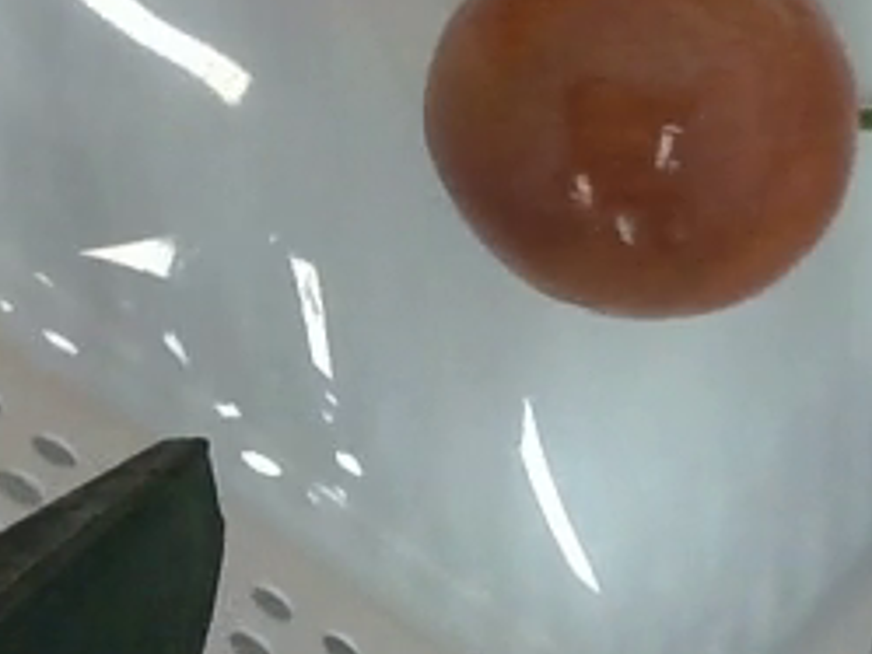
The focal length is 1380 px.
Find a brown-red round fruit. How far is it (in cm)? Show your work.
Position in the image: (642, 89)
Endpoints: (463, 213), (833, 28)
Apparent size = sqrt((833 - 463)**2 + (213 - 28)**2) = 414 px
Actual size ~ 6.0 cm
Distance from the camera = focal length * actual size / apparent size = 1380 * 6.0 / 414 = 20.0 cm
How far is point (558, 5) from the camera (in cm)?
18.9
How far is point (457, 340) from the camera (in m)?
0.247
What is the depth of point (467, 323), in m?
0.246
